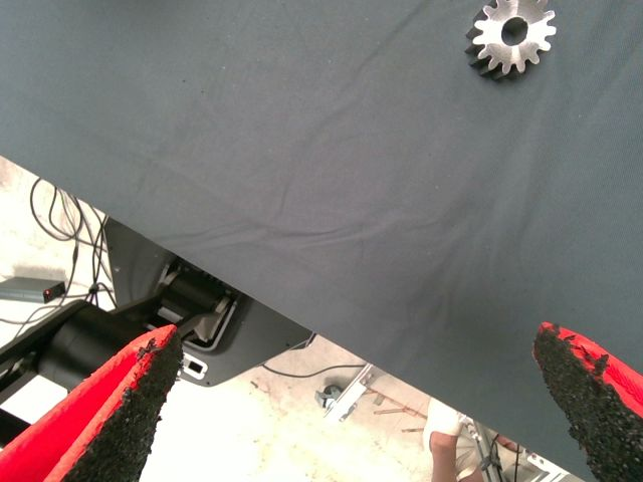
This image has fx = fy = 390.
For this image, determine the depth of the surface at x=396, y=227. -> ~323 mm
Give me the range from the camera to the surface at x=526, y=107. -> ~284 mm
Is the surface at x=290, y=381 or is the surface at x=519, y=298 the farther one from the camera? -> the surface at x=290, y=381
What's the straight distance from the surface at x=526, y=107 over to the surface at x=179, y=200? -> ~288 mm
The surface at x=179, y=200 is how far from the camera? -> ~333 mm
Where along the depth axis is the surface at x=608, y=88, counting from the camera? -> ~271 mm
